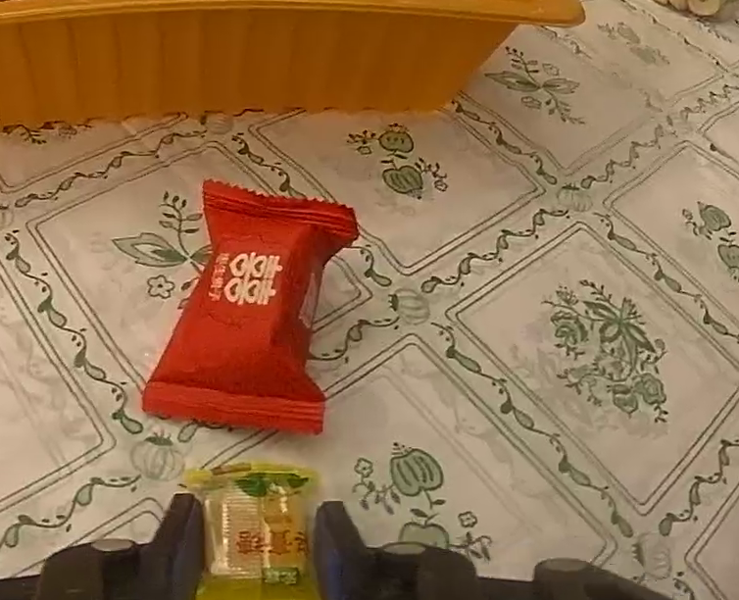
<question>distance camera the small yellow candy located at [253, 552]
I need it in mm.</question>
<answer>133 mm</answer>
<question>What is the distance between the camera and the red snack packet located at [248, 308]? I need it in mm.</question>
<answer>177 mm</answer>
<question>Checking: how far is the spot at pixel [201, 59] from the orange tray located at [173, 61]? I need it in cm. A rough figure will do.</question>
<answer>1 cm</answer>
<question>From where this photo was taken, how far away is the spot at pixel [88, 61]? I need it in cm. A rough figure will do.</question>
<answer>21 cm</answer>
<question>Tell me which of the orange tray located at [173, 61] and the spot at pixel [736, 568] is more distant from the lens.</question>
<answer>the orange tray located at [173, 61]</answer>
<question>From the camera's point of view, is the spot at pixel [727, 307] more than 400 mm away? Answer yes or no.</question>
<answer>no</answer>
